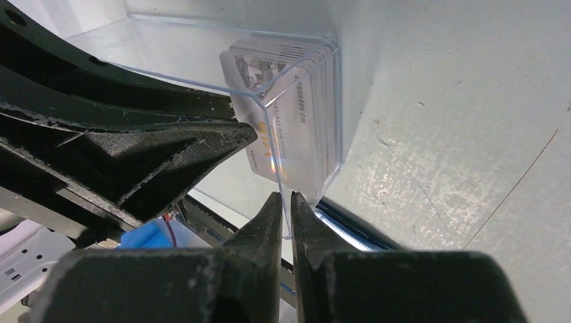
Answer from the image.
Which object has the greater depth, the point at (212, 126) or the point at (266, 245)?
the point at (212, 126)
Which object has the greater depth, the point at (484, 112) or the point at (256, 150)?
the point at (256, 150)
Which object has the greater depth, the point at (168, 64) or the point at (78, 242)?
the point at (168, 64)
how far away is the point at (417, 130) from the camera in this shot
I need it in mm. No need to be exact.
146 millimetres
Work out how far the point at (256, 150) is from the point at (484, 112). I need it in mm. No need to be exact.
119 millimetres
